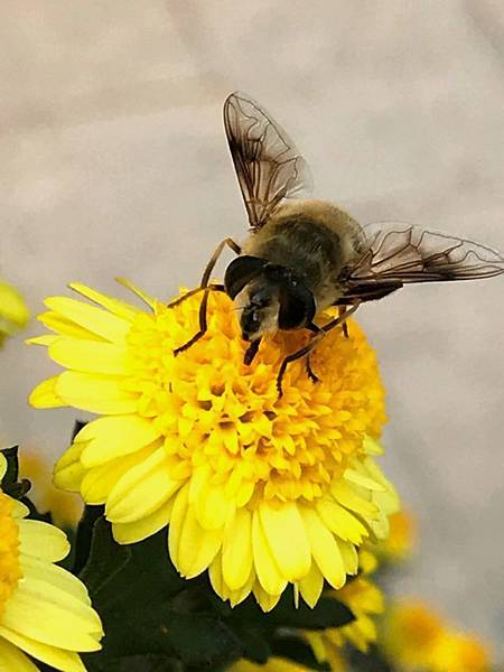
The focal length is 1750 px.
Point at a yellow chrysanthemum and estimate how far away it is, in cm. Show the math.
Pixel: (222, 442)
Opposite edges: (37, 338), (383, 533)
Apparent span = sqrt((383 - 37)^2 + (533 - 338)^2) = 397 px
Physical span: about 2.1 cm
Distance from the camera = focal length * physical span / apparent span = 1750 * 2.1 / 397 = 9.3 cm
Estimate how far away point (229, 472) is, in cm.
9.4
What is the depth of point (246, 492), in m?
0.093
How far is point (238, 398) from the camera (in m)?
0.095
